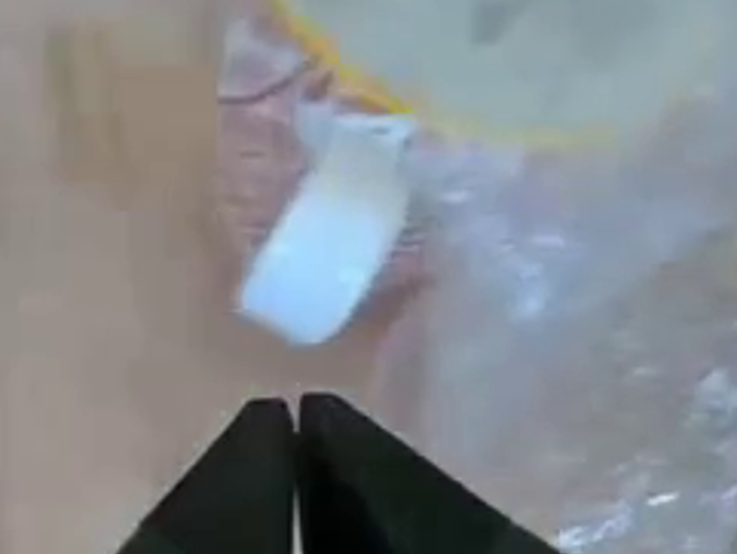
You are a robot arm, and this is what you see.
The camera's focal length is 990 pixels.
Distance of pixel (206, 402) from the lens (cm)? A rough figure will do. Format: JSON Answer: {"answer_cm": 23}
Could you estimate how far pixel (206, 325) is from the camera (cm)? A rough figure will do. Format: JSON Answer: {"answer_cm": 23}
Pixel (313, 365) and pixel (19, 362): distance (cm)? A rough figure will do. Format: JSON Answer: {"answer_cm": 7}
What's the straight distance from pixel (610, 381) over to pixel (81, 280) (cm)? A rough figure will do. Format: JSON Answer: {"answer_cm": 13}
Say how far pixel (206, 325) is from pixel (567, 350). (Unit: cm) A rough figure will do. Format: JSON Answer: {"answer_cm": 9}
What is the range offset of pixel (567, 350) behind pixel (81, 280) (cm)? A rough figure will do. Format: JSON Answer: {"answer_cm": 3}
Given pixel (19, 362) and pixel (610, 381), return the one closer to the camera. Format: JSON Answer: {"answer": "pixel (19, 362)"}
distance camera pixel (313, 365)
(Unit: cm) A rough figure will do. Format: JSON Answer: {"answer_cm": 24}
